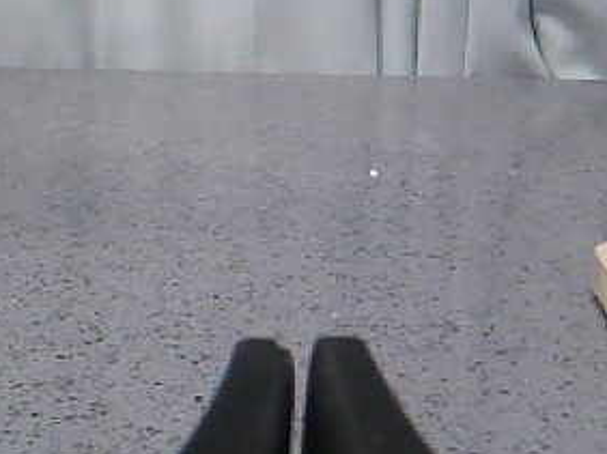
1. Please give distance of pixel x=448, y=409 from pixel x=339, y=33. I need it in m. Tell me briefly.
Just about 0.420 metres.
2. From this vantage point, how far off is pixel x=545, y=214? I need it in m. Tell me briefly.
0.487 metres or so.
3. Need to know the nearer one: pixel x=448, y=409 or pixel x=106, y=5. Answer in a sentence.
That would be pixel x=448, y=409.
4. I'm trying to figure out if pixel x=298, y=84 or pixel x=235, y=270 is closer to the camera. Which? Answer in a sentence.
That would be pixel x=235, y=270.
5. what is distance of pixel x=76, y=18 to the camera
I need it in m. Tell me briefly.
Somewhere near 0.706 metres.
